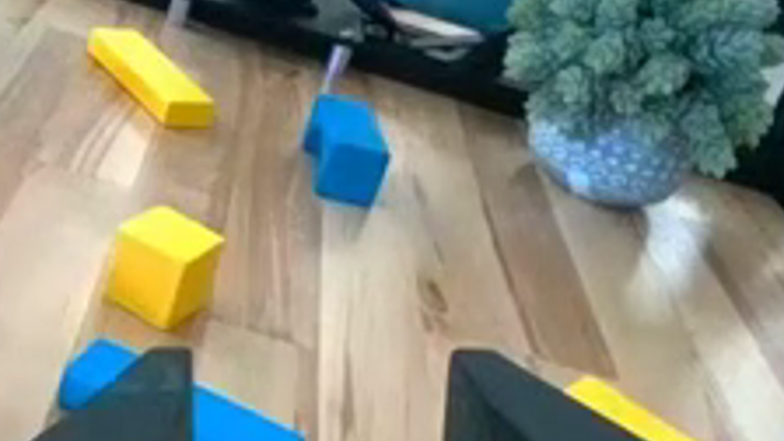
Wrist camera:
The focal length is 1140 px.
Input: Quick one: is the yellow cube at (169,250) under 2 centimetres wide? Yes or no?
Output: No
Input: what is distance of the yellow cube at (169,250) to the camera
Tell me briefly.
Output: The depth of the yellow cube at (169,250) is 40.9 centimetres.
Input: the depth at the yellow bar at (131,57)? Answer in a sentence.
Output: Looking through the camera, the yellow bar at (131,57) is about 60.2 centimetres away.
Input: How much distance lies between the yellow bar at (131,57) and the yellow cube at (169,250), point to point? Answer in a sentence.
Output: Measured point to point, the yellow bar at (131,57) and the yellow cube at (169,250) are 21.7 centimetres apart.
